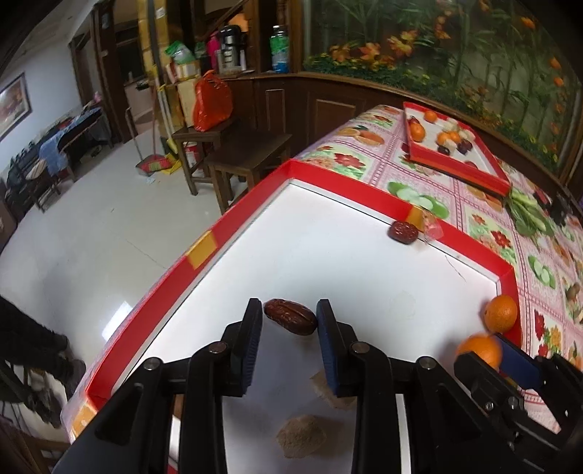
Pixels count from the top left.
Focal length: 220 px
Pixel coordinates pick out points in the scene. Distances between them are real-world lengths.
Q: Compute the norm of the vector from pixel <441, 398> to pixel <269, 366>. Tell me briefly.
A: Roughly 99 millimetres.
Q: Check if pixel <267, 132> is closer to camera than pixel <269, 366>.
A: No.
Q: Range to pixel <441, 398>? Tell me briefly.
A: The depth is 49 millimetres.
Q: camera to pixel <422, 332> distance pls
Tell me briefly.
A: It's roughly 134 millimetres from the lens.
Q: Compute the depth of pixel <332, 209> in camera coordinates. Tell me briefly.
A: Approximately 206 millimetres.
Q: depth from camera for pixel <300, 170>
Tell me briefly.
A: I'd estimate 213 millimetres.
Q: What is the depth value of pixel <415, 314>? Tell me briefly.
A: Pixel <415, 314> sits about 143 millimetres away.
